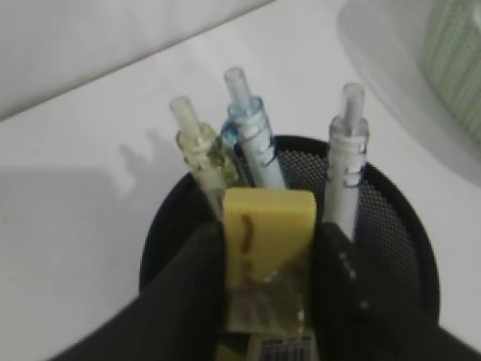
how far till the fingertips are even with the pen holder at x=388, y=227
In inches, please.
1.0 inches

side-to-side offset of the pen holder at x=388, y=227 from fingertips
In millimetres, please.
37 millimetres to the right

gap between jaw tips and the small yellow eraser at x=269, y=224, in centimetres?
2.2 centimetres

